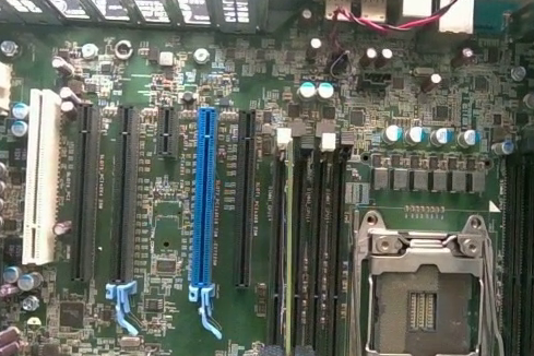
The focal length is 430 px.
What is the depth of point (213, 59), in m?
0.230
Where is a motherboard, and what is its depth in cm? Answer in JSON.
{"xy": [206, 197], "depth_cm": 22.0}
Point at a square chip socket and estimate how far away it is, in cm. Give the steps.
Location: (425, 308)
Edge pixels: (350, 307), (497, 313)
Apparent size = √((497 − 350)² + (313 − 307)²) = 147 px
Real size ≈ 7.8 cm
Depth = focal length × real size / apparent size = 430 × 7.8 / 147 = 22.8 cm
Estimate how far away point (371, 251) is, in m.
0.226
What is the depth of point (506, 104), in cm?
23.4
